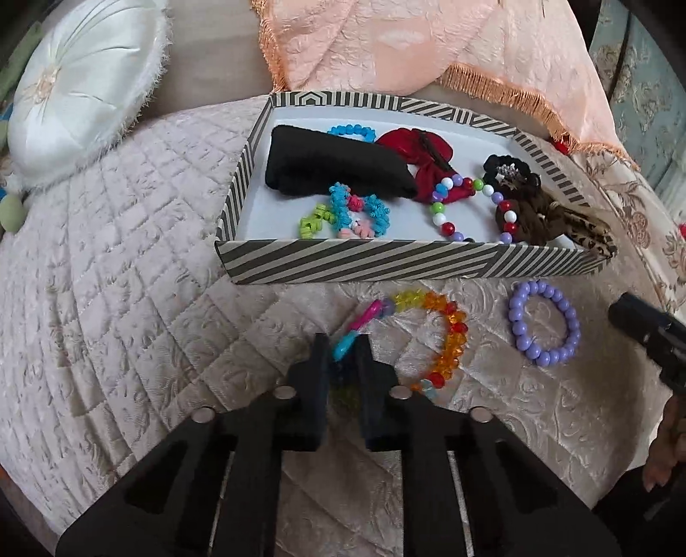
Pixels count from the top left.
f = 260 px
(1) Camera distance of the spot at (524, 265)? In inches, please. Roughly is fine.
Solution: Approximately 6 inches.
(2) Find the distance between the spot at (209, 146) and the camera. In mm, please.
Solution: Approximately 229 millimeters.
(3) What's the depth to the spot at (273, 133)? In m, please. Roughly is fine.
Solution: Approximately 0.15 meters.
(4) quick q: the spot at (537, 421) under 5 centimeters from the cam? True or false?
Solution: False.
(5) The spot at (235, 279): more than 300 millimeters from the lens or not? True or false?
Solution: False.
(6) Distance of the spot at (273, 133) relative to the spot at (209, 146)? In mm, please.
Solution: Approximately 127 millimeters.
